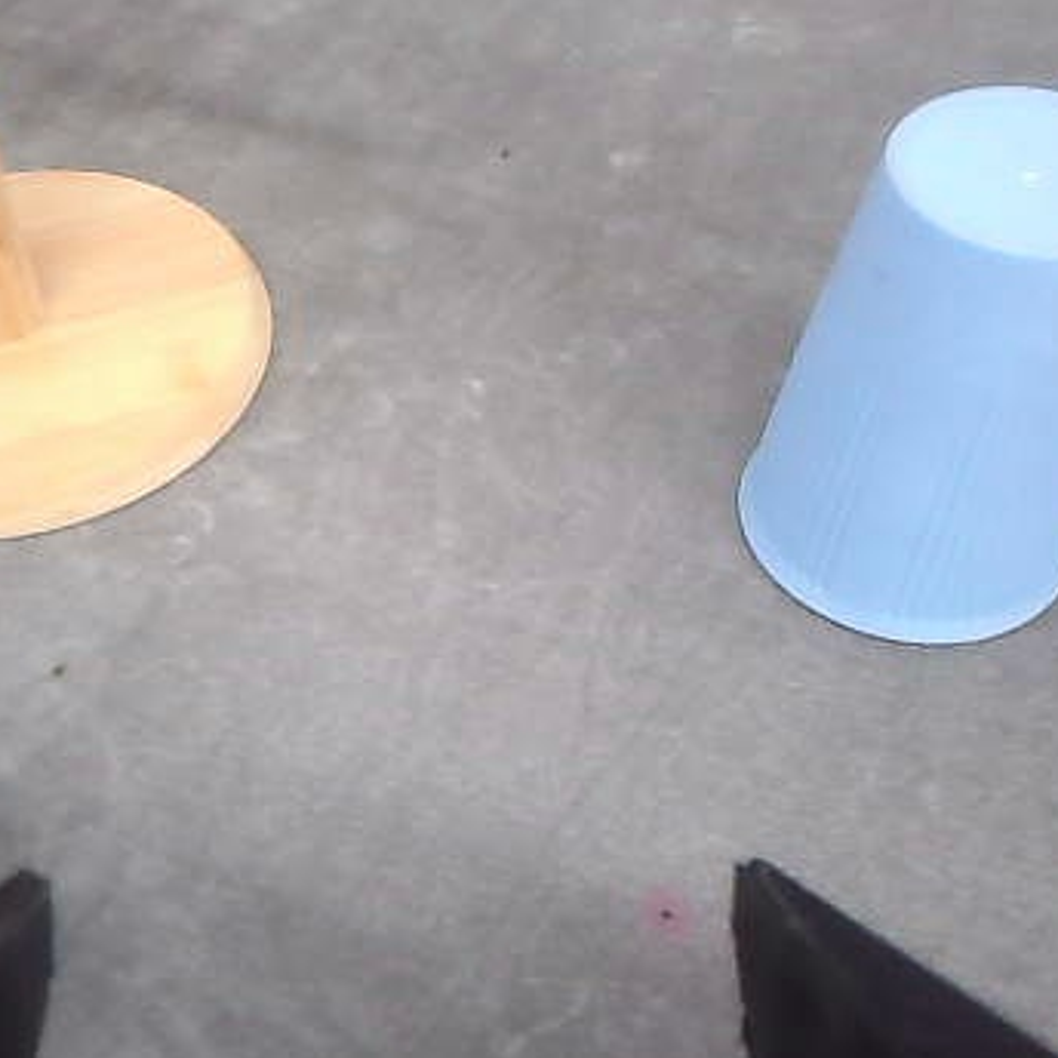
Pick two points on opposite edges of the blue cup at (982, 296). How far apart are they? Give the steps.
Actual span ≈ 12.7 cm
Edges: (871, 630), (1051, 91)
Span in the image = √((1051 - 871)² + (630 - 91)²) = 568 px
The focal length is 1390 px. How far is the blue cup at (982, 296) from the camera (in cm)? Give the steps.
Distance from the camera = focal length · actual span / span in the image = 1390 · 12.7 / 568 = 31.1 cm
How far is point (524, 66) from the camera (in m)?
0.507
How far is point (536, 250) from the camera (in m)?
0.443
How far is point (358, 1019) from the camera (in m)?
0.291
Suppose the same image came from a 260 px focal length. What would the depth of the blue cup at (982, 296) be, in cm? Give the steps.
Distance from the camera = focal length · actual span / span in the image = 260 · 12.7 / 568 = 5.8 cm
